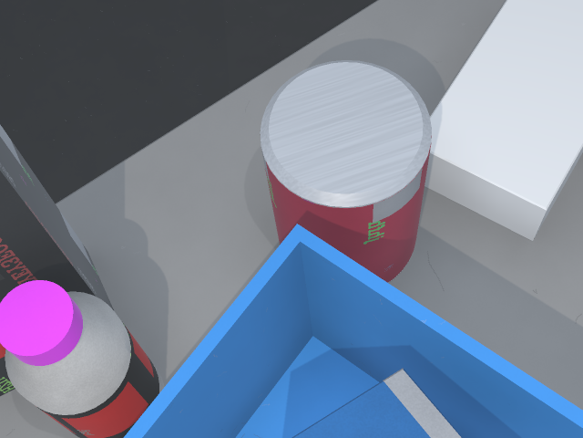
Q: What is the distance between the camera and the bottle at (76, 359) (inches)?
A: approx. 13.2 in
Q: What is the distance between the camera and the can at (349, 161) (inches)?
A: approx. 14.2 in
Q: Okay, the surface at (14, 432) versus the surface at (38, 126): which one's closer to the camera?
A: the surface at (14, 432)
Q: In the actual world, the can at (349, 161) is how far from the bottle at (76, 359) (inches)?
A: approx. 5.4 in
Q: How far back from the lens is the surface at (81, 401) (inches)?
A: approx. 13.6 in
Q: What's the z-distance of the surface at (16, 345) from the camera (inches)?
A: approx. 12.5 in
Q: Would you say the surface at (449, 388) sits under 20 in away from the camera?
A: yes
